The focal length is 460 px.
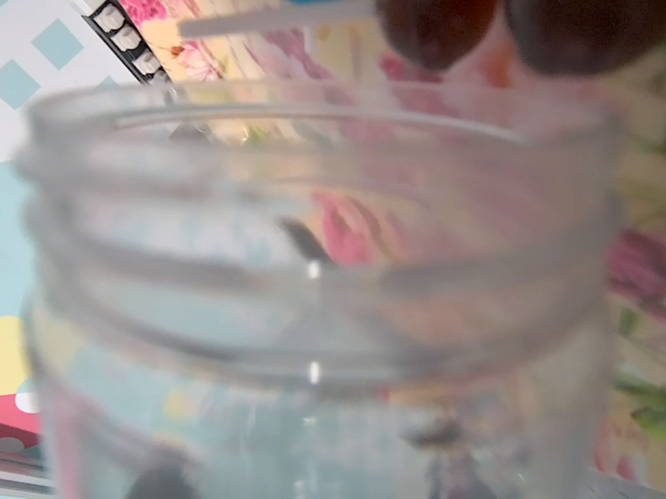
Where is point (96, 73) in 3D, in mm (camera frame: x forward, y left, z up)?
(408, 223, 156)

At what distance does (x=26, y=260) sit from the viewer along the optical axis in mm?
449

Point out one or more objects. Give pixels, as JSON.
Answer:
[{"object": "tipped jar", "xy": [318, 266]}]

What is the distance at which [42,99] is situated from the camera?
0.387 m

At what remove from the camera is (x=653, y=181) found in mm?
64

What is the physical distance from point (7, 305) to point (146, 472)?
48.7 cm

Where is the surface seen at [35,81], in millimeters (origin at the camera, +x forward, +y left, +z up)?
(381, 264, 140)

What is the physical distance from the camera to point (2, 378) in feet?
1.632

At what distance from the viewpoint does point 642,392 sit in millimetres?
117

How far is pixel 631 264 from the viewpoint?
81 mm

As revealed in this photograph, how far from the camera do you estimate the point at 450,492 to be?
0.292 feet

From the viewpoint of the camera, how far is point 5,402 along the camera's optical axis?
517 millimetres

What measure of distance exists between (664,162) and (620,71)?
0.046 ft
